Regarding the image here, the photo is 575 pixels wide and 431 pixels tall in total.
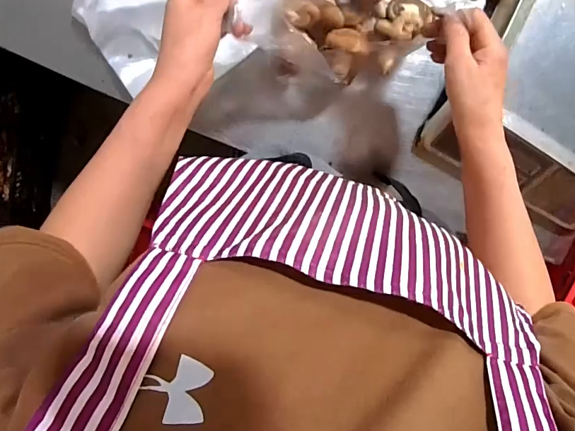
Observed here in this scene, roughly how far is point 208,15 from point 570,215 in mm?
606

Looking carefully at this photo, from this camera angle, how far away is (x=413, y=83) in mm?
577

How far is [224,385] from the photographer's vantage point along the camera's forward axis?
20.1cm

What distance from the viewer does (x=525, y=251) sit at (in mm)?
371

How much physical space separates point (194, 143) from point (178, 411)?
468 millimetres

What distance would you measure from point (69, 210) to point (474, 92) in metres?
0.379

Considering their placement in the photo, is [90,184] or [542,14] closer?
[90,184]

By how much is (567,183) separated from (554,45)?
0.217 metres

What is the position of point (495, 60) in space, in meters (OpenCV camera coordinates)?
(0.192, -0.139, 0.349)

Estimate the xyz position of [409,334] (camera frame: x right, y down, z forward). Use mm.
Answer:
(67, 69, 234)

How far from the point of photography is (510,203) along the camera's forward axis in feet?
1.205

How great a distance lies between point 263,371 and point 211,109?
0.468 m

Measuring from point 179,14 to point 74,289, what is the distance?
0.244 m

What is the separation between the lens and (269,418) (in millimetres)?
187

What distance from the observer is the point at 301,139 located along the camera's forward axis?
0.623 metres

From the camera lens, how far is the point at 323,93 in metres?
0.597

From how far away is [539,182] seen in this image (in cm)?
56.1

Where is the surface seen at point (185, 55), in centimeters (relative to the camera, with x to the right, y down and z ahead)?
(-8.8, -13.0, 33.8)

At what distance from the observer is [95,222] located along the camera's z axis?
0.356 m
